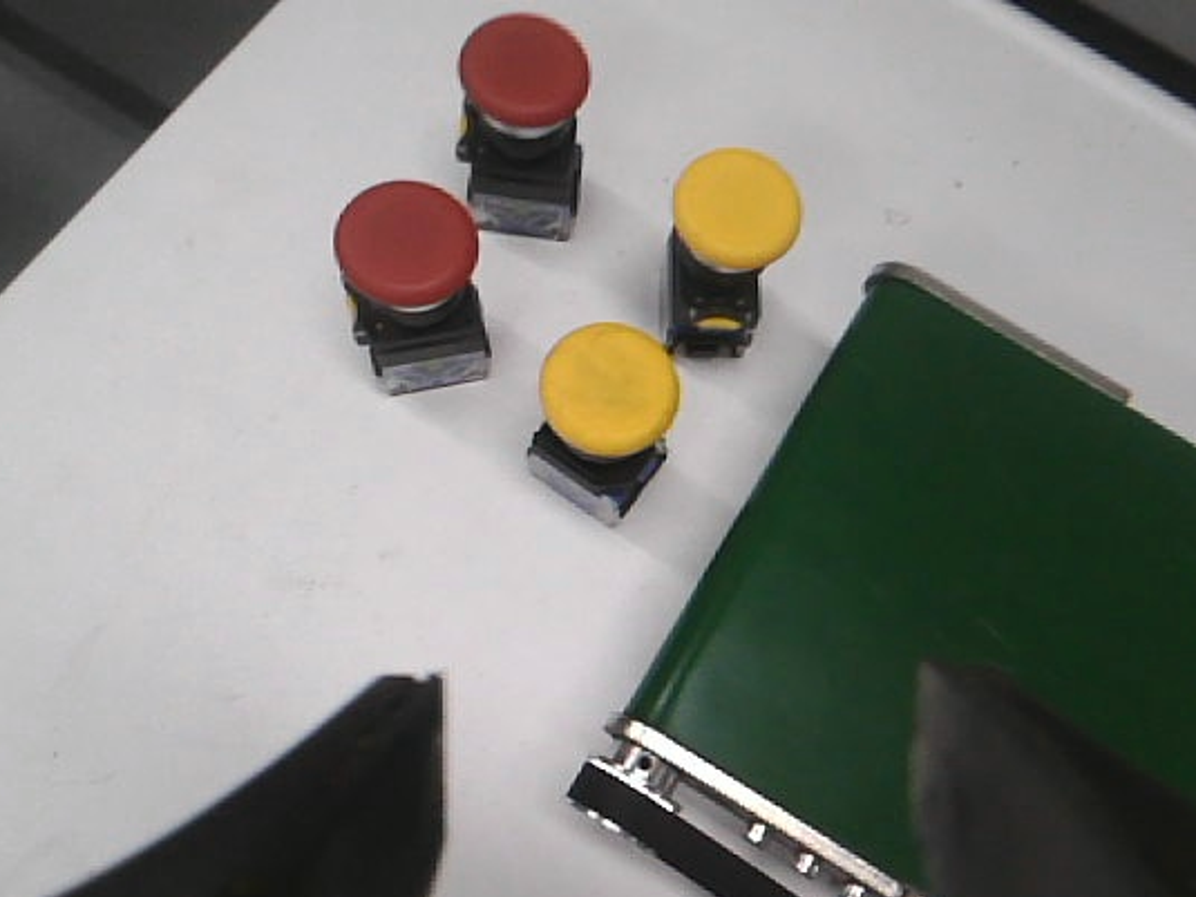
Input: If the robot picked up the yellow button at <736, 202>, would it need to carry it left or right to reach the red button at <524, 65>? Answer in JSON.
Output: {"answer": "left"}
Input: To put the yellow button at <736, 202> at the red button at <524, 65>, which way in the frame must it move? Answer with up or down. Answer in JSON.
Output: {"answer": "up"}
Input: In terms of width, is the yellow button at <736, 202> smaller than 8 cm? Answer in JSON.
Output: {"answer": true}
